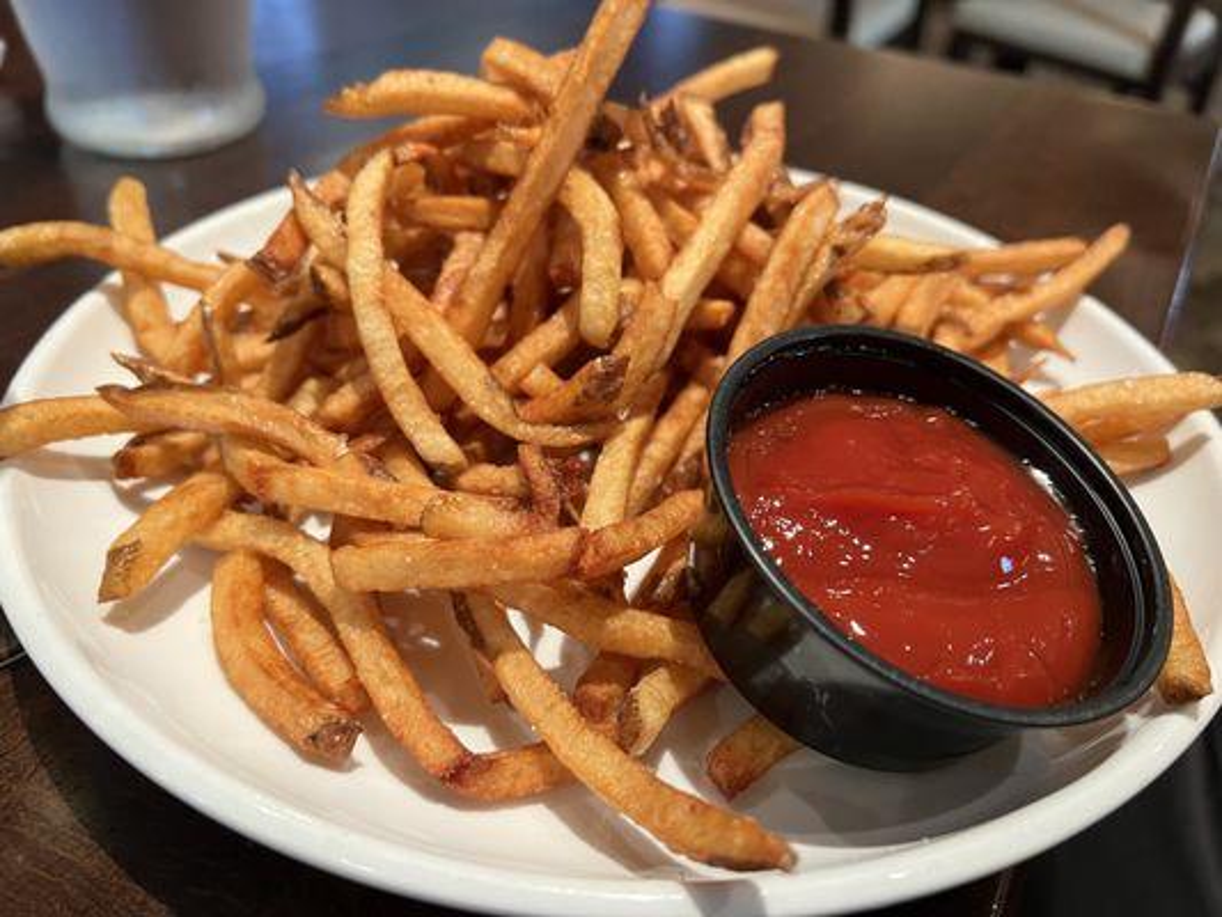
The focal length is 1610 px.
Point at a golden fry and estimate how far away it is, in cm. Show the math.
Location: (746, 755)
Opposite edges: (711, 780), (782, 732)
Size in the image = sqrt((782 - 711)^2 + (780 - 732)^2) = 86 px
Actual size: about 1.2 cm
Distance from the camera = focal length * actual size / size in the image = 1610 * 1.2 / 86 = 22.5 cm
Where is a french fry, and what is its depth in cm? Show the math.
Location: (388, 670)
Opposite edges: (232, 514), (512, 798)
Size in the image = sqrt((512 - 232)^2 + (798 - 514)^2) = 399 px
Actual size: about 5.6 cm
Distance from the camera = focal length * actual size / size in the image = 1610 * 5.6 / 399 = 22.6 cm
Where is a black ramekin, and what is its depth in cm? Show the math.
Location: (840, 665)
Opposite edges: (707, 505), (1170, 638)
Size in the image = sqrt((1170 - 707)^2 + (638 - 505)^2) = 482 px
Actual size: about 6.9 cm
Distance from the camera = focal length * actual size / size in the image = 1610 * 6.9 / 482 = 23.0 cm
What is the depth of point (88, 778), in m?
0.236
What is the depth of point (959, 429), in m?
0.260
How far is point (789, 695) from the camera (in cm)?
22.7
